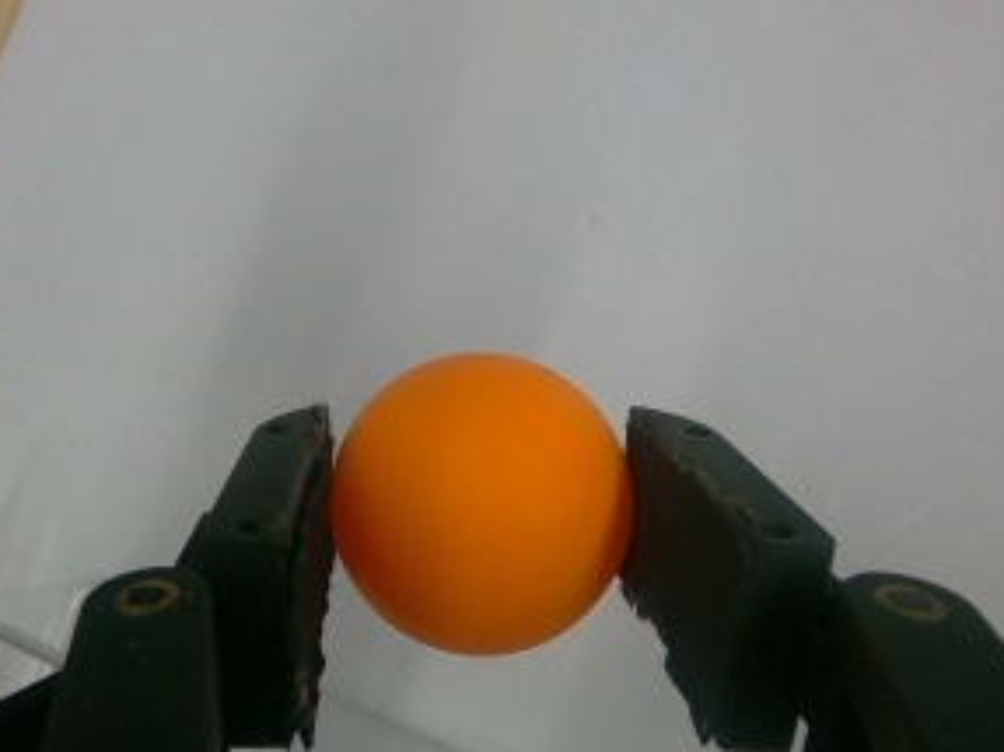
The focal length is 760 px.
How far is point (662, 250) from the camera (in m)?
0.243
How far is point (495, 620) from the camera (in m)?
0.081
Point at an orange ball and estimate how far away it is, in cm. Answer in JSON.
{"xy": [481, 470], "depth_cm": 7.9}
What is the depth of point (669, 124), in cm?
24.8
